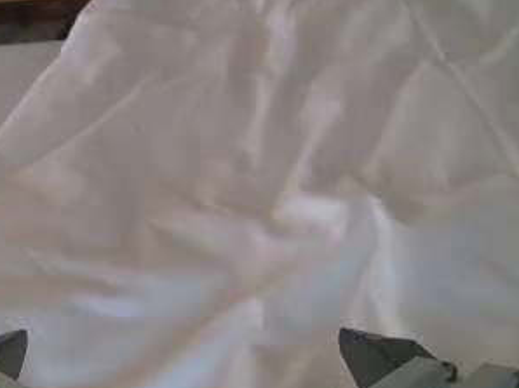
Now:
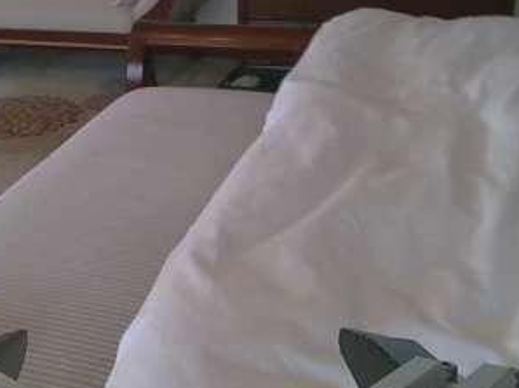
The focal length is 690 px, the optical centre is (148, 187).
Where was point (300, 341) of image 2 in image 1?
[63, 244]
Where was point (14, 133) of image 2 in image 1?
out of view
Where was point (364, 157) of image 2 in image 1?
[148, 71]
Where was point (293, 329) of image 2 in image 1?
[56, 234]
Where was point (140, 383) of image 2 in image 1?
out of view
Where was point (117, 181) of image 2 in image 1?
out of view
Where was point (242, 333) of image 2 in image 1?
[0, 245]
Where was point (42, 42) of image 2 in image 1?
out of view
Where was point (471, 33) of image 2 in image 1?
out of view
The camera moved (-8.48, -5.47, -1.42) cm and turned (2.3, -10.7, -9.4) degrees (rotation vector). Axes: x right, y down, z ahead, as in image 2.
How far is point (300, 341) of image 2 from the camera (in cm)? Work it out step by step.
In image 1: (63, 244)
Lens distortion: small
Without the rotation = (63, 244) rotated by (-2.3, 10.7, 9.4) degrees = (181, 267)
Parallax in x = 181 - 300 = -119 px
Pixels from centre = 181 - 148 = 33 px
Depth = (focal length · move right - pixels from centre · move ahead) / parallax = (690 · (-8.48) - 33 · (-1.42)) / (-119) = (-5851.2 - (-46.86)) / (-119) = -5804.34 / (-119) = 48.8 cm
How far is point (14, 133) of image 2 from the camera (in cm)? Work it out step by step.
In image 1: out of view, so can't triangulate
Estimated depth ≈ 271.6 cm
